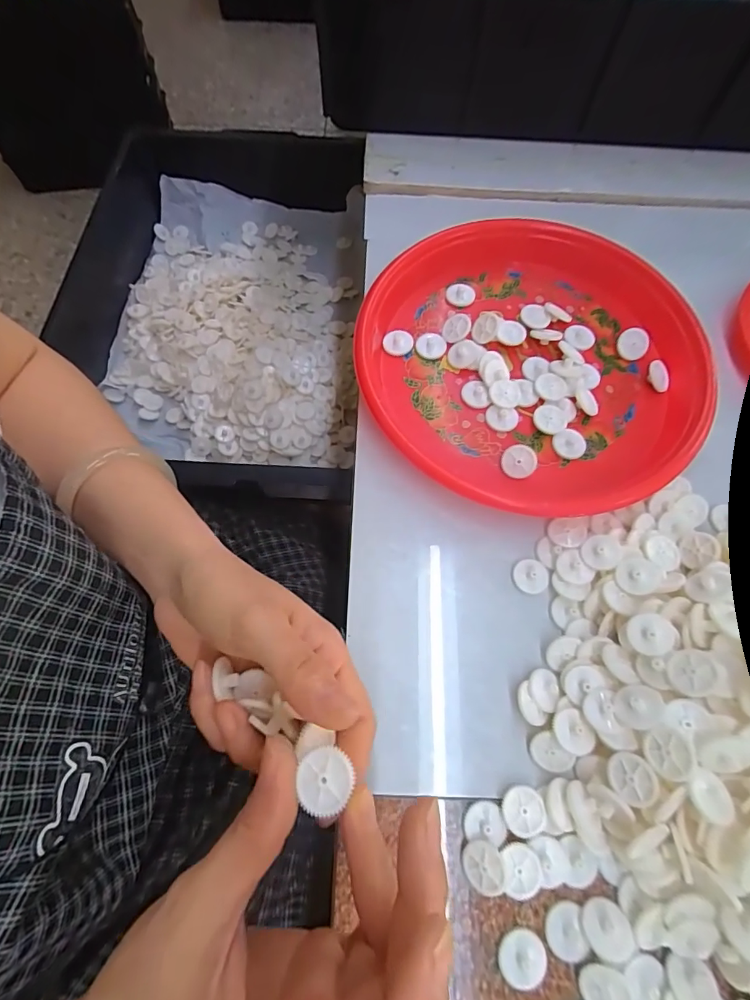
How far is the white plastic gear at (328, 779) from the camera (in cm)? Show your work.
Endpoints: (327, 745), (328, 822)
Actual size ≈ 2.8 cm
Size in the image = √((328 - 327)² + (822 - 745)²) = 77 px
Focal length ≈ 450 px
Distance from the camera = focal length × actual size / size in the image = 450 × 2.8 / 77 = 16.4 cm
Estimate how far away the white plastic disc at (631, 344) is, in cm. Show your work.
Endpoints: (633, 327), (633, 361)
Actual size ≈ 2.5 cm
Size in the image = 361 - 327 = 34 px
Distance from the camera = focal length × actual size / size in the image = 450 × 2.5 / 34 = 33.1 cm
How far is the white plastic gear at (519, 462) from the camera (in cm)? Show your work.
Endpoints: (500, 462), (538, 462)
Actual size ≈ 2.4 cm
Size in the image = 538 - 500 = 38 px
Distance from the camera = focal length × actual size / size in the image = 450 × 2.4 / 38 = 28.4 cm
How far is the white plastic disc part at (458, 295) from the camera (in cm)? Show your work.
Endpoints: (445, 295), (475, 295)
Actual size ≈ 2.4 cm
Size in the image = 475 - 445 = 30 px
Distance from the camera = focal length × actual size / size in the image = 450 × 2.4 / 30 = 36.0 cm
